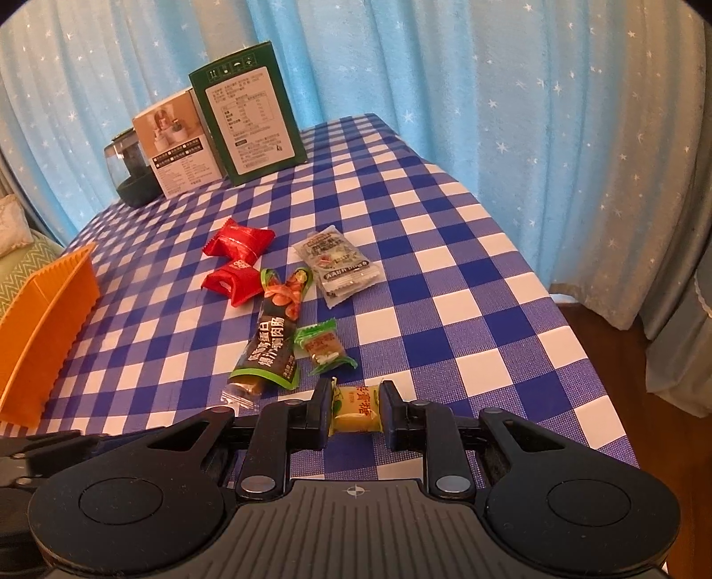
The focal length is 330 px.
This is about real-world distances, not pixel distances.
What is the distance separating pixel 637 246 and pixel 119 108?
1623 mm

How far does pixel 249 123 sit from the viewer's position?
413 mm

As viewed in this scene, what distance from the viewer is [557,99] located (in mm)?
543

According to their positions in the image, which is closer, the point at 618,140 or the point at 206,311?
the point at 206,311

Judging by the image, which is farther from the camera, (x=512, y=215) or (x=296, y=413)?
(x=512, y=215)

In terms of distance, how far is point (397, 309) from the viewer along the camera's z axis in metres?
0.233

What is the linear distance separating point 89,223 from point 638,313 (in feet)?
6.053

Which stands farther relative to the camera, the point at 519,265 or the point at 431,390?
the point at 519,265

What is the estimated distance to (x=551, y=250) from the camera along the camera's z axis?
87.8 cm

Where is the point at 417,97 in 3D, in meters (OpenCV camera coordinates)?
(0.146, -0.494, 0.660)

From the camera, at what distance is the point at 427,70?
593 mm

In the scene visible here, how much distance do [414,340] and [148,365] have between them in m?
0.224

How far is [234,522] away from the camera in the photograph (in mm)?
45

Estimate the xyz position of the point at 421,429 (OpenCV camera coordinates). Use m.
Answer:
(0.019, 0.035, 0.090)

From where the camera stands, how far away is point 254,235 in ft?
1.032

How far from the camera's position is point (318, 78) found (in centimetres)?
60.6

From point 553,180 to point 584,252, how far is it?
0.355 m

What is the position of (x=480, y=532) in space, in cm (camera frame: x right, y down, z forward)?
(2.1, 3.7, 4.3)

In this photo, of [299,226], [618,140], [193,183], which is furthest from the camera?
[618,140]

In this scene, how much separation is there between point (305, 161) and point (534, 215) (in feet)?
2.033

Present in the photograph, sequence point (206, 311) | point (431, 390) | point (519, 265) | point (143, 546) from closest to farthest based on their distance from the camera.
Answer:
point (143, 546) → point (431, 390) → point (519, 265) → point (206, 311)

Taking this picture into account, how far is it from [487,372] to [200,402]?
191 mm

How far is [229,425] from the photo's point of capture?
0.274 feet
